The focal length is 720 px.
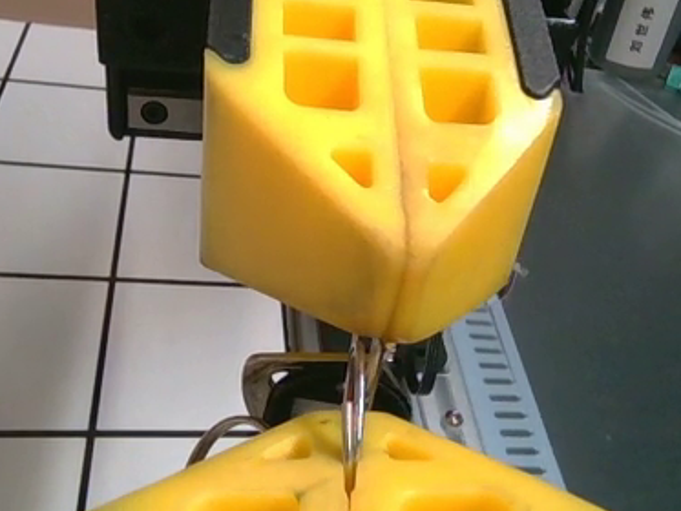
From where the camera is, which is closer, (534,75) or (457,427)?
(534,75)

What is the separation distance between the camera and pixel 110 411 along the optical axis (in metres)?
0.36

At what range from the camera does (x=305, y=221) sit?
3.45 inches

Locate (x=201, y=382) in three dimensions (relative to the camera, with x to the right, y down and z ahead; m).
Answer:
(-0.073, 0.066, 0.385)

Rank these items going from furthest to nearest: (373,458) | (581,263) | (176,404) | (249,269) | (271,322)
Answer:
1. (581,263)
2. (271,322)
3. (176,404)
4. (249,269)
5. (373,458)

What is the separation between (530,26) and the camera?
0.11m

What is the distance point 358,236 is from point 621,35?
72.5 centimetres

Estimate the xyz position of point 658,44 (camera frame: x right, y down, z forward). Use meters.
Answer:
(0.321, -0.213, 0.714)

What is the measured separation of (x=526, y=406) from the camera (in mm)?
417

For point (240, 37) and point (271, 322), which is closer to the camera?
point (240, 37)

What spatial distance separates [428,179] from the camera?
87 mm

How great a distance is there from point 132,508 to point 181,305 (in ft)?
1.16

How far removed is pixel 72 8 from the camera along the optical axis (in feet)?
2.14

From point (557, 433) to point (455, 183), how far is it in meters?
0.35

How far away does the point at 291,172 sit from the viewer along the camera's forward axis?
0.282 feet

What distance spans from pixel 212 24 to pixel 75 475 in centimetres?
29.3

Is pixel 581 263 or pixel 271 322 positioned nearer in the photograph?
pixel 271 322

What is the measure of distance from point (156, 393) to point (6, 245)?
13.5 centimetres

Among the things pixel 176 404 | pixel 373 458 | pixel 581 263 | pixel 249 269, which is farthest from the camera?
pixel 581 263

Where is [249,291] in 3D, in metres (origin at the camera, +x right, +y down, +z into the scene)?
(-0.055, 0.021, 0.436)

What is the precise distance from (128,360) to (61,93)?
0.25 metres

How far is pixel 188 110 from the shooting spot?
162mm

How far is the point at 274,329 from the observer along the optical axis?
41.9 centimetres
